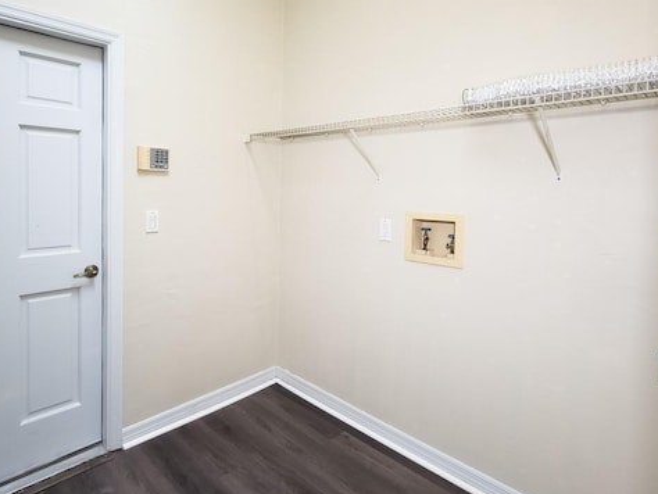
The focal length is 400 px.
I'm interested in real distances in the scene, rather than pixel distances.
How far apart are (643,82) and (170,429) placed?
261 centimetres

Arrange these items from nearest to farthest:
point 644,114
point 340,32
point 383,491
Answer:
point 644,114
point 383,491
point 340,32

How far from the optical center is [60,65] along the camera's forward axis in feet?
5.67

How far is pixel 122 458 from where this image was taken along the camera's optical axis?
6.46ft

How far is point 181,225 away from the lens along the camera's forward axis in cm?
220

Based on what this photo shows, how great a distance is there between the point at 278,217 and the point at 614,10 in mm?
1981

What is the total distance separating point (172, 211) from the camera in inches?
84.7

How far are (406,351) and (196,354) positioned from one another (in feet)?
4.03

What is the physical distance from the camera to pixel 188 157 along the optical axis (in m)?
2.19

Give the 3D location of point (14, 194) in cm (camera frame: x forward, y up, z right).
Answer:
(163, 23, -140)

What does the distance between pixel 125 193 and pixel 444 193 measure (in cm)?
160

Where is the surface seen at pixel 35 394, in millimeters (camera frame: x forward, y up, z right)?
(1786, -703, -1401)

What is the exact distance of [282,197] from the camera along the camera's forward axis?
2734mm

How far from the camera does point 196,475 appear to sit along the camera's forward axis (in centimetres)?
190

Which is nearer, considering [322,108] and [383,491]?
[383,491]

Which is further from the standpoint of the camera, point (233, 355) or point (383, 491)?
point (233, 355)

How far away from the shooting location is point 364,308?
2.32 meters

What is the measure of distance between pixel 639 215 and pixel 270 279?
200cm

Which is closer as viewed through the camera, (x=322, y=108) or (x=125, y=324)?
(x=125, y=324)

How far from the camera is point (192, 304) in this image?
2303mm

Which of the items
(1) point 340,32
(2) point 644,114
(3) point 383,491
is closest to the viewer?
(2) point 644,114

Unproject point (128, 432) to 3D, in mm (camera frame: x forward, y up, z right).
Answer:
(2060, -989, -1079)

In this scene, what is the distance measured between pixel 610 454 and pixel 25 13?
2.94 meters
